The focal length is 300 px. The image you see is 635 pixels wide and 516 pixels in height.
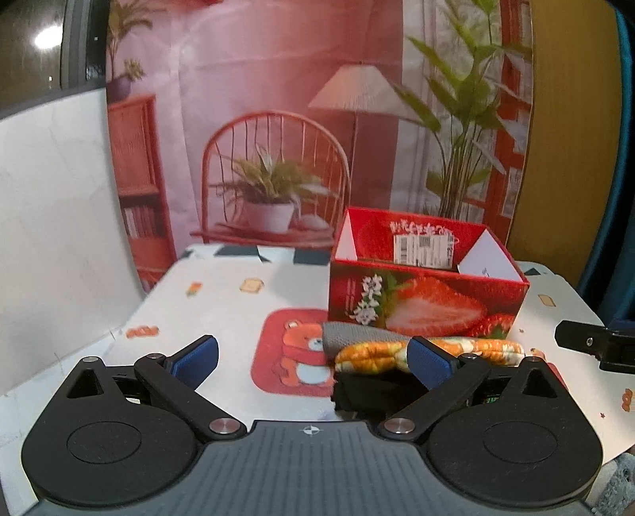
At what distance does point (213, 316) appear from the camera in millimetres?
481

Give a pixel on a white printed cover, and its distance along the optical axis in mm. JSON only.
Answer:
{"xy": [222, 310], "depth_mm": 498}

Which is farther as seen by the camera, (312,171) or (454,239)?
(312,171)

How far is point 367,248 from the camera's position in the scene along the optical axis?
2.020 feet

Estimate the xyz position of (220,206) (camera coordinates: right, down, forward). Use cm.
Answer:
(-26.7, -17.3, 80.9)

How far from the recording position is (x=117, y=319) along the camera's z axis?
1.094 m

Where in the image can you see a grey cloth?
(349, 337)

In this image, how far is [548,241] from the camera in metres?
0.669

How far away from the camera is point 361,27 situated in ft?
1.728

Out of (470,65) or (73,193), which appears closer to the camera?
(470,65)

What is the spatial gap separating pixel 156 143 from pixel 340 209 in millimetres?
569

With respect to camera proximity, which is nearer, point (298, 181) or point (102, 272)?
point (298, 181)

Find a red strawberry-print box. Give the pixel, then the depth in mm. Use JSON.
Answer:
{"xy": [427, 294], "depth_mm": 391}

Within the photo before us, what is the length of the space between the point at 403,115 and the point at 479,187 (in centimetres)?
28.8

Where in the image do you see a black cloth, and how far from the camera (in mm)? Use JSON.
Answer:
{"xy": [373, 391], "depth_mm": 270}

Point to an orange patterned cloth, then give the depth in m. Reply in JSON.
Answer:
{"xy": [373, 355], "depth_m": 0.282}

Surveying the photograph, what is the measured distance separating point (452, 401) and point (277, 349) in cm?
37.8

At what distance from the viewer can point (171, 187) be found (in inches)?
30.96

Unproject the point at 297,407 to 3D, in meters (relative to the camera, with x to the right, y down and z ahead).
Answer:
(-0.020, 0.174, 0.338)

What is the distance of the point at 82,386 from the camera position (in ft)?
0.231

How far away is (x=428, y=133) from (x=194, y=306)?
0.663 m

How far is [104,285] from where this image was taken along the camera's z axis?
3.302ft
